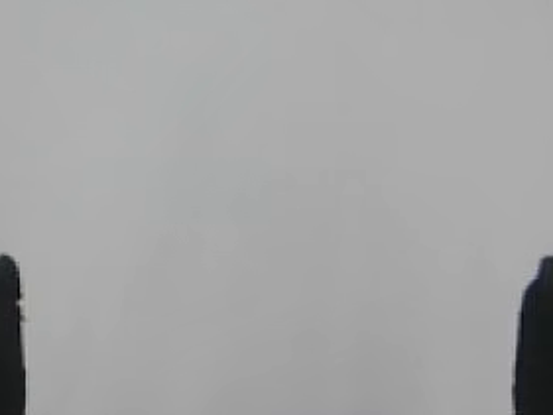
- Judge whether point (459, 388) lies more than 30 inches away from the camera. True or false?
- false
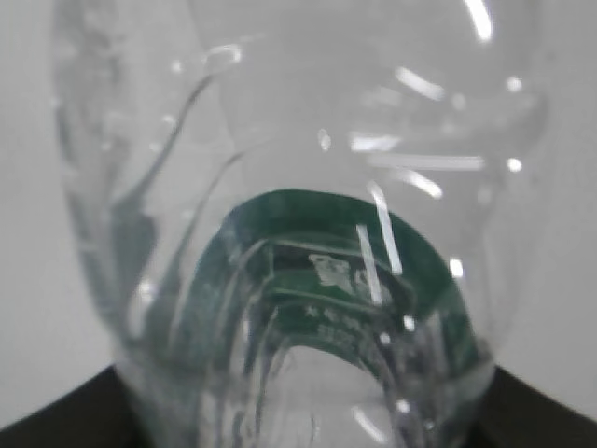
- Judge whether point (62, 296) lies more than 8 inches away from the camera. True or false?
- true
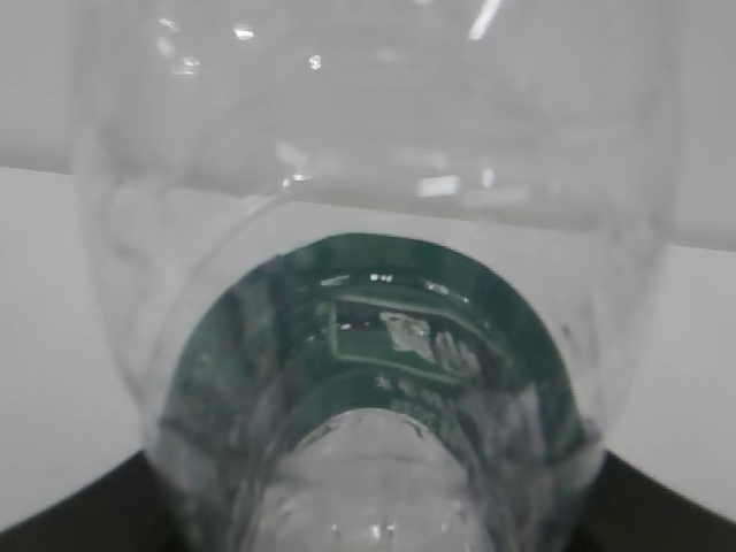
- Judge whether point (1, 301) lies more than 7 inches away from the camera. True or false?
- true
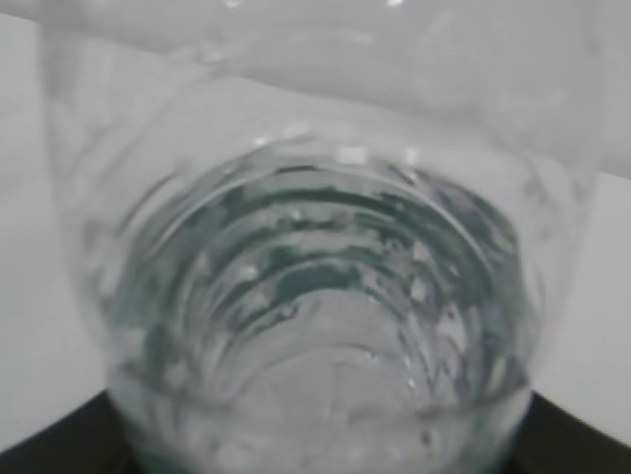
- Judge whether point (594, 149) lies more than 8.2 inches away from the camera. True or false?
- true
